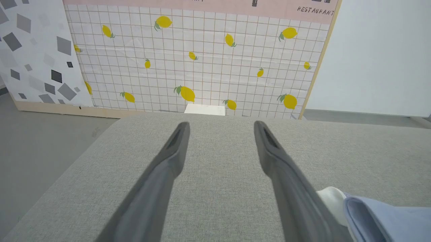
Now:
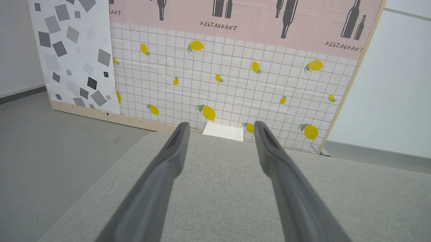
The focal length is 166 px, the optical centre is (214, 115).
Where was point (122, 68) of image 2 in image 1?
[86, 55]
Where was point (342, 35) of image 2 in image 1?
[313, 0]
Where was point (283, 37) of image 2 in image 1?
[254, 5]
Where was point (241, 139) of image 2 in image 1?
[223, 117]
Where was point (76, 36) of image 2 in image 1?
[29, 25]
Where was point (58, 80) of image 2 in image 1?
[18, 78]
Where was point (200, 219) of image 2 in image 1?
[176, 194]
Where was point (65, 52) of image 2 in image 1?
[19, 45]
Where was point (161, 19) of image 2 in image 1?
out of view
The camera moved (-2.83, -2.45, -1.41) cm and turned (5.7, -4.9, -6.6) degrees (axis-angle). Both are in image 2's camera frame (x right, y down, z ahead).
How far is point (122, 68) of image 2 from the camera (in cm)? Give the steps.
In image 1: (86, 55)
Lens distortion: small
Without the rotation = (86, 55) rotated by (-5.7, 4.9, 6.6) degrees = (117, 64)
Shift in x = 117 - 122 = -5 px, too small to triangulate
Estimated depth: about 90.0 cm
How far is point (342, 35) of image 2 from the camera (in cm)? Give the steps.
In image 1: (313, 0)
Lens distortion: small
Without the rotation = (313, 0) rotated by (-5.7, 4.9, 6.6) degrees = (339, 30)
Shift in y = 30 - 35 = -5 px, too small to triangulate
Estimated depth: about 69.1 cm
